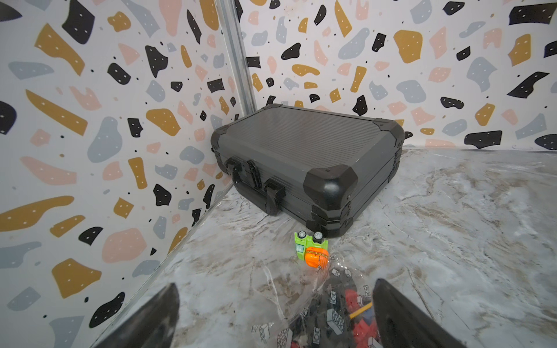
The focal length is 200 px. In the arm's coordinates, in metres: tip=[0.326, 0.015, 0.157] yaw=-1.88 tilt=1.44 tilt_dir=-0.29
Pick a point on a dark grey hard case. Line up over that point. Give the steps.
Dark grey hard case: pixel (301, 157)
Going straight down, the gripper lands: below the picture
Gap right in the picture ~ 0.037 m
Gap up in the picture ~ 0.210 m
Picture right, in the arm's axes = (cos(yaw), sin(yaw)) = (cos(-1.88), sin(-1.88)) = (-0.304, -0.953)
Picture up, in the arm's axes = (-sin(yaw), cos(yaw)) = (0.953, -0.304)
Move = gap right * picture right + gap up * picture up = 0.037 * (-0.304, -0.953) + 0.210 * (0.953, -0.304) = (0.189, -0.099) m
Target = tip + move = (0.326, 0.015) + (0.189, -0.099) = (0.515, -0.084) m
Length of the move = sqrt(0.189**2 + (-0.099)**2) = 0.213 m
Already lined up (within 0.02 m)? 0.213 >= 0.02, so no
